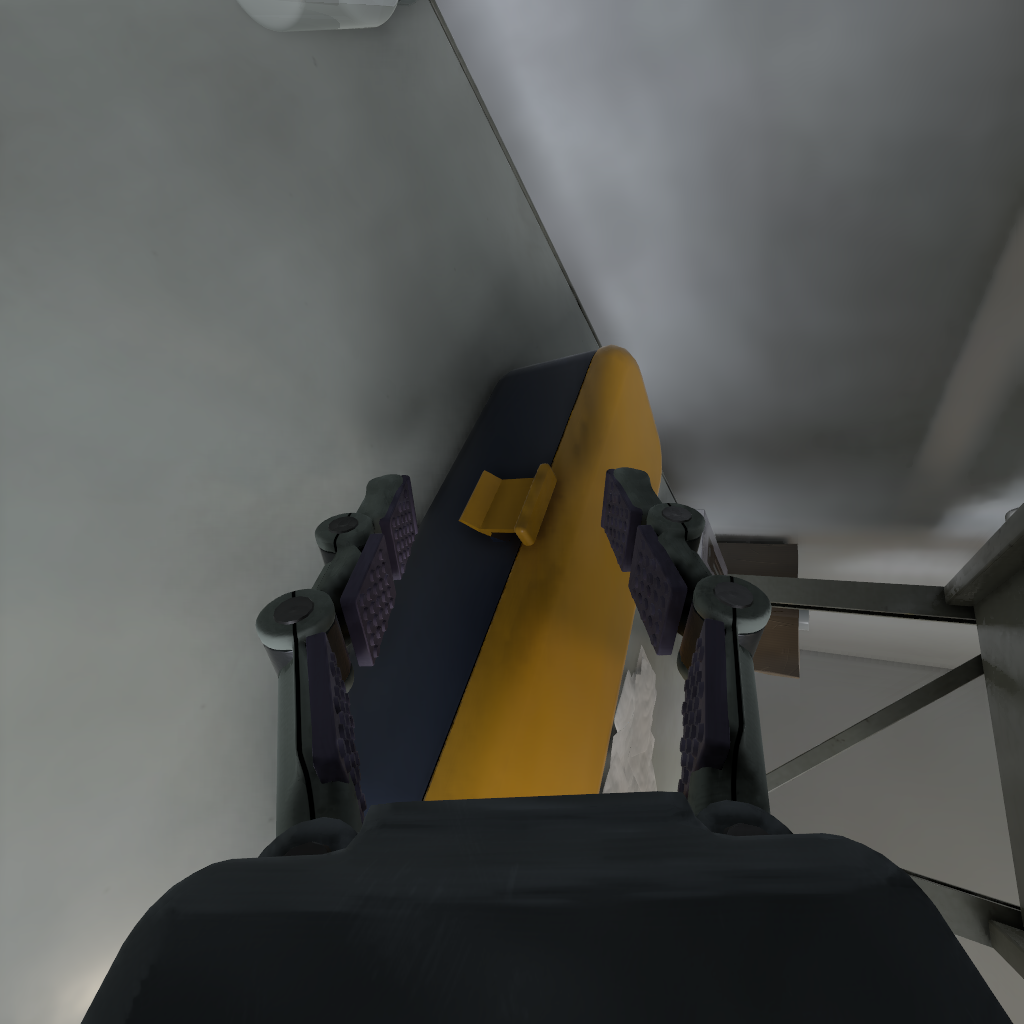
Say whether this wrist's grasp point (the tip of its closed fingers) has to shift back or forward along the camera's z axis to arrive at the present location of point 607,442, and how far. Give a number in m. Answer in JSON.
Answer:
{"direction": "forward", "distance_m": 0.064}

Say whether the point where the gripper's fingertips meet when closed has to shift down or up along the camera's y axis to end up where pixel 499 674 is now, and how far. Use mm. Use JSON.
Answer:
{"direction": "down", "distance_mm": 47}

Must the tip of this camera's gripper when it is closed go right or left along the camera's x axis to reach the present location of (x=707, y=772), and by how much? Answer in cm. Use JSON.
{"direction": "right", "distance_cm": 3.1}

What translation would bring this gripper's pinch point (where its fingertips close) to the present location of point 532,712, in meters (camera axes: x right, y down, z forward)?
(0.007, 0.061, 0.003)

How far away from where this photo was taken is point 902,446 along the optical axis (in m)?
0.639

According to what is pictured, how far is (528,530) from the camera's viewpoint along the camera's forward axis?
0.160 metres

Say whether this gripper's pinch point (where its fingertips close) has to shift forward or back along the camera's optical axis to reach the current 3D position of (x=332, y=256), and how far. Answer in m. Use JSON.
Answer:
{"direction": "forward", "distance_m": 0.032}

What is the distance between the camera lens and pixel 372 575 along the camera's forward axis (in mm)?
105

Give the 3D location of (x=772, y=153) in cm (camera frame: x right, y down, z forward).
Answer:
(20.7, -28.5, 35.3)

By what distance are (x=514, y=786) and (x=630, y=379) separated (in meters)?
0.193

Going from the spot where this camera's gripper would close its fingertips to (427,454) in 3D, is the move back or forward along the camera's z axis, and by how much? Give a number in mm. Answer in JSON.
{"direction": "forward", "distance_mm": 75}

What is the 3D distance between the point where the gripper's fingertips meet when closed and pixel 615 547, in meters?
0.034

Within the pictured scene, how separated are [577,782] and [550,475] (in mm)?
120

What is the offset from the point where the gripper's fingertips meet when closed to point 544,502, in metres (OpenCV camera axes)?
(0.013, -0.007, 0.030)

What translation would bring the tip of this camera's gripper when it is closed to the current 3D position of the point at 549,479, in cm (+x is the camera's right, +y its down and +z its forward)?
(1.5, -1.6, 3.4)

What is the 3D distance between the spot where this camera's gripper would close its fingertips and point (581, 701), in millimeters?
85

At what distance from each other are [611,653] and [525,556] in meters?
0.078

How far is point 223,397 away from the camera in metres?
0.138

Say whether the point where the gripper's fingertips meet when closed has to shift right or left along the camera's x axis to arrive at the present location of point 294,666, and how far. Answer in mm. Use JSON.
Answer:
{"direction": "left", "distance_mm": 39}

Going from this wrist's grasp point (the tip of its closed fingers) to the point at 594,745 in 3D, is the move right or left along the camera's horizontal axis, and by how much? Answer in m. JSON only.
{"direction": "right", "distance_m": 0.035}
